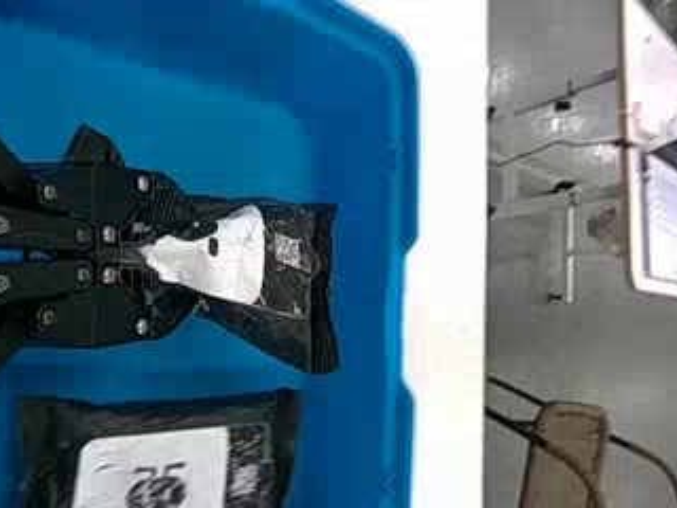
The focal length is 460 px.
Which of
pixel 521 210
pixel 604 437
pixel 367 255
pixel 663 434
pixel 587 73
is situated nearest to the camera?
pixel 367 255

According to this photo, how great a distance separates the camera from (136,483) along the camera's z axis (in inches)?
8.00

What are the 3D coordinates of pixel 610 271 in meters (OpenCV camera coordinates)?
(1.500, 0.099, 2.504)

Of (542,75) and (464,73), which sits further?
(542,75)

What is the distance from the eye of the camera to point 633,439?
261.0 centimetres

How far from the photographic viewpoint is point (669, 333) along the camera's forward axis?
10.145ft

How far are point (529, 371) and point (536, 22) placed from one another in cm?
159.4

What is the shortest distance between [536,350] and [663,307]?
1.71 metres

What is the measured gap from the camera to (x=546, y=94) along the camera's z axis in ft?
7.09

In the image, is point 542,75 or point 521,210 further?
point 542,75

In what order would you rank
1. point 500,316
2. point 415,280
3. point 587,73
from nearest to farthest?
1. point 415,280
2. point 500,316
3. point 587,73

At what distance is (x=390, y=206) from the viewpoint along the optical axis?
26.3cm

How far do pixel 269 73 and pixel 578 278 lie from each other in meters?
2.35

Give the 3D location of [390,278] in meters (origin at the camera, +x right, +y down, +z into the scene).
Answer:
(0.029, 0.014, 0.259)

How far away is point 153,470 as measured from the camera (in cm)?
20.7

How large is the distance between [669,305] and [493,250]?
215.5 centimetres

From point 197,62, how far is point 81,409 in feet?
0.60

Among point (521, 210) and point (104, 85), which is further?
point (521, 210)

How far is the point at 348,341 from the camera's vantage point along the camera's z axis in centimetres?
27.6

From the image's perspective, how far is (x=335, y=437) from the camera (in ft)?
0.90

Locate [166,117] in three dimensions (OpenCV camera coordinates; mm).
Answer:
(-94, -74, 250)

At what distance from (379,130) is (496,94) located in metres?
1.83

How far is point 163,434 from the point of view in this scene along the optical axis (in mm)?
212
